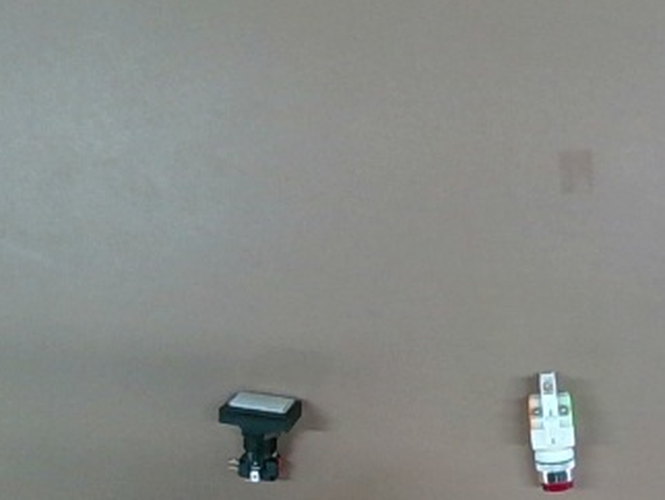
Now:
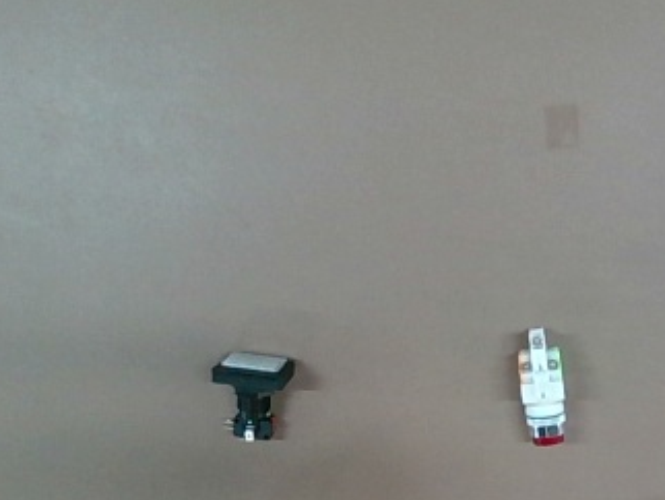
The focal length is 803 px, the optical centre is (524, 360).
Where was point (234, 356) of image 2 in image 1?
[241, 396]
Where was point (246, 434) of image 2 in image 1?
[252, 475]
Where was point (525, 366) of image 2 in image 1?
[536, 411]
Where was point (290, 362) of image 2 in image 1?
[297, 403]
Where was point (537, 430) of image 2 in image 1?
[547, 476]
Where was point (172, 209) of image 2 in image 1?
[183, 247]
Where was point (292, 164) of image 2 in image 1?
[304, 204]
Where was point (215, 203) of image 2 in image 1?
[227, 242]
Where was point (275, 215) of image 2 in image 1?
[287, 255]
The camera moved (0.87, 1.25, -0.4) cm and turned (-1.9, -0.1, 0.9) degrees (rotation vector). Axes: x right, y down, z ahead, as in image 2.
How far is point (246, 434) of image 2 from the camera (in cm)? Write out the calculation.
Same point in image 1: (252, 475)
Lens distortion: small
With the camera's turn undone = (252, 475) rotated by (1.9, 0.1, -0.9) degrees = (256, 452)
Disparity in y = 452 - 434 = 18 px
Pixels from centre = 452 - 360 = 92 px
Depth = (focal length * move down - pixels from centre * move ahead) / disparity = (803 * 1.25 - 92 * (-0.4)) / 18 = (1003.75 - (-36.8)) / 18 = 1040.55 / 18 = 57.8 cm
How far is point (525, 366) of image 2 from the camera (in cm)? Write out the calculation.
Same point in image 1: (536, 411)
Lens distortion: small
With the camera's turn undone = (536, 411) rotated by (1.9, 0.1, -0.9) degrees = (538, 384)
Disparity in y = 384 - 366 = 18 px
Pixels from centre = 384 - 360 = 24 px
Depth = (focal length * move down - pixels from centre * move ahead) / disparity = (803 * 1.25 - 24 * (-0.4)) / 18 = (1003.75 - (-9.6)) / 18 = 1013.35 / 18 = 56.3 cm
